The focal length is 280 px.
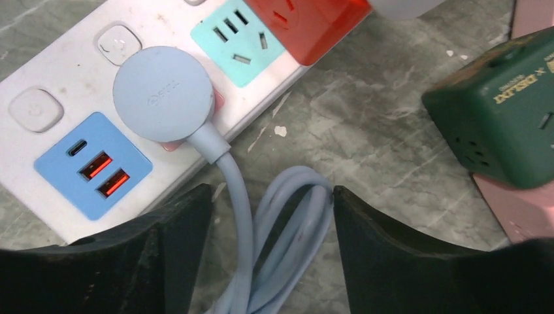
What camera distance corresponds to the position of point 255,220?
138mm

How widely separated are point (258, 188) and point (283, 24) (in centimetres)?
8.5

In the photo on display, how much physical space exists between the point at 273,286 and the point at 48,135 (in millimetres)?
120

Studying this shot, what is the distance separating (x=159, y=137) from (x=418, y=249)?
92 mm

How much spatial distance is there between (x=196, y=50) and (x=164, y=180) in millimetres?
59

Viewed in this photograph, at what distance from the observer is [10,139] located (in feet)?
0.37

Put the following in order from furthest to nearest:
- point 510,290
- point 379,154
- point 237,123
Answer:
point 379,154 > point 237,123 > point 510,290

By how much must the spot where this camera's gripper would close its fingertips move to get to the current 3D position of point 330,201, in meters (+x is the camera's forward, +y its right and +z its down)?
(0.011, 0.033, 0.007)

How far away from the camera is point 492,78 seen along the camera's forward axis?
4.92 inches

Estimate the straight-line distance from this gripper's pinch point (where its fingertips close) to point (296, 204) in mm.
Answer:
20

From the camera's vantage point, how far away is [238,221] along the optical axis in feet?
0.38

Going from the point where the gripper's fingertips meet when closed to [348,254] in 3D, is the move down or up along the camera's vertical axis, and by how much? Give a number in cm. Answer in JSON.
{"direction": "down", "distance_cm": 2.0}

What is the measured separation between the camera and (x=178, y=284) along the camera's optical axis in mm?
101

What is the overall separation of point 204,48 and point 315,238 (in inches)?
4.33

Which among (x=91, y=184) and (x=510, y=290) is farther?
(x=91, y=184)

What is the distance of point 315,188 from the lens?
0.15 m

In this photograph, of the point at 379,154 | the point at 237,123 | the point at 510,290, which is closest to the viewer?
the point at 510,290

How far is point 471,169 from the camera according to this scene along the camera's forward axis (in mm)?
168

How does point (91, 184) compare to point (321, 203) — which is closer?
point (91, 184)

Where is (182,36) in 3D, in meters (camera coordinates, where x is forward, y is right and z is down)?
(0.124, -0.044, -0.052)

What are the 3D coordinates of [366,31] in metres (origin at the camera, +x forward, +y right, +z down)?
(0.172, 0.052, -0.075)

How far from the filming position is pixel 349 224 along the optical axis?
110 millimetres

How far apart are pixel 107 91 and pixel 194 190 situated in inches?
2.18

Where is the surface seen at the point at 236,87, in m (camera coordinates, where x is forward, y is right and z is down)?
(0.128, -0.020, -0.030)

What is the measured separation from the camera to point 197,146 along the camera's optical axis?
0.11m

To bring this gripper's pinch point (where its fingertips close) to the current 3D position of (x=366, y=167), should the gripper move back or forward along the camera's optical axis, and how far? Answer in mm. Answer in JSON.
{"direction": "forward", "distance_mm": 22}

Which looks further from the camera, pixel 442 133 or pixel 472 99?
pixel 442 133
